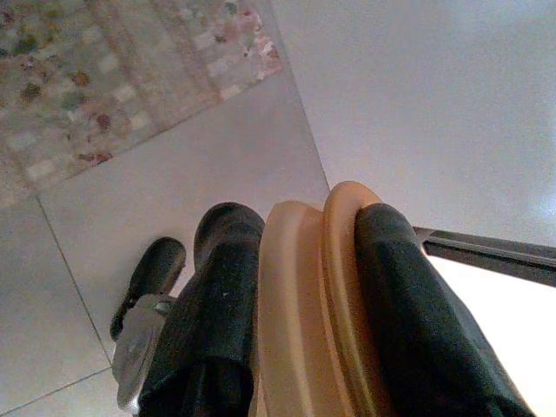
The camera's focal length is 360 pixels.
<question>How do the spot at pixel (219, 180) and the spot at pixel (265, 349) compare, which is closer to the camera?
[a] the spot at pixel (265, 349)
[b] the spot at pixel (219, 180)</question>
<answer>a</answer>
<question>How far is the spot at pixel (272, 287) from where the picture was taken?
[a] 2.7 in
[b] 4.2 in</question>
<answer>a</answer>
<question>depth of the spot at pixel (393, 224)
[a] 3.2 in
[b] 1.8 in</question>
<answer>a</answer>
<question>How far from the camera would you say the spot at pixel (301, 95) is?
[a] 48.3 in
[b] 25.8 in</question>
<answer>b</answer>
